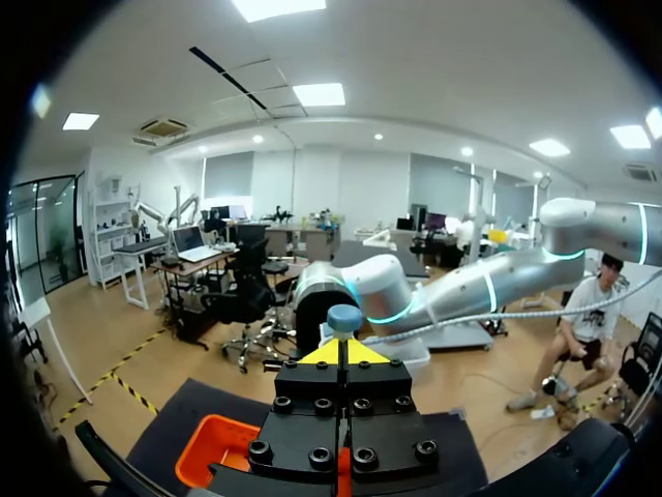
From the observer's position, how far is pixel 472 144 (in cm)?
300.1

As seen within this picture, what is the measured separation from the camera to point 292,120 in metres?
2.915

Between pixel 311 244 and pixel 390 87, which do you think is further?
pixel 311 244

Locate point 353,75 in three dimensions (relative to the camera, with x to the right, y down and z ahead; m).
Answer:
(0.123, -1.928, 1.701)

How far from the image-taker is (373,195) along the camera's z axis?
4712mm

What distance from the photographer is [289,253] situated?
3.732 meters

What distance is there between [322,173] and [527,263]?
15.524ft

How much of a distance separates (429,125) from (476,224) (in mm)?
2055

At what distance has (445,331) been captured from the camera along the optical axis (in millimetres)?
1864

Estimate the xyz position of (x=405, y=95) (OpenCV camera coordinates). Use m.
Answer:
(0.779, -1.973, 2.033)

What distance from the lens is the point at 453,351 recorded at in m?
1.706

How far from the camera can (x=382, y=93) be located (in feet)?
6.835

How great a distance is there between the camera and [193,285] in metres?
2.021

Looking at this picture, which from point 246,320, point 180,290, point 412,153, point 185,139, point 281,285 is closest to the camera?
point 246,320

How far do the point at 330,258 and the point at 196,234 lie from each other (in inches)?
87.94

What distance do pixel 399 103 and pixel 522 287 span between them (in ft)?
9.597

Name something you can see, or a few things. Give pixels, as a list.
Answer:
- orange bin (212,460)
- blue knob (343,318)

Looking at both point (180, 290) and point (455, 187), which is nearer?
point (180, 290)
